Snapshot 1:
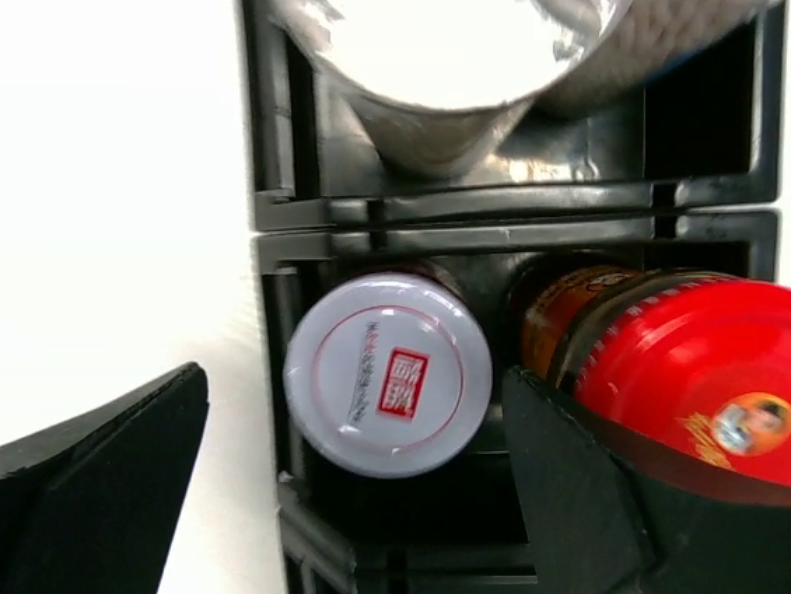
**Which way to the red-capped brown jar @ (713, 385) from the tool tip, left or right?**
Right

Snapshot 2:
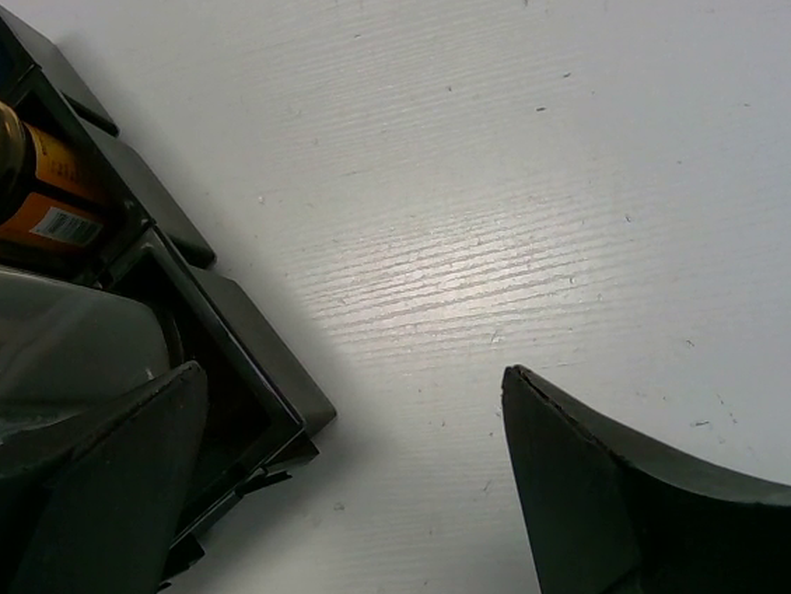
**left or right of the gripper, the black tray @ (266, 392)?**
Left

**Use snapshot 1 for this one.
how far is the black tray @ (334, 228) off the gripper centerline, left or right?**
0.8 centimetres to the left

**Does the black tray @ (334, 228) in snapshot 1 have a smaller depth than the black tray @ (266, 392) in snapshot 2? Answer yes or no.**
Yes

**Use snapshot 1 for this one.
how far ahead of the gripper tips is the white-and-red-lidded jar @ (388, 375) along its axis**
0.7 centimetres

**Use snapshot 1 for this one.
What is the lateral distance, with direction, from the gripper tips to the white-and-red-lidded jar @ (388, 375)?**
1.0 centimetres to the right

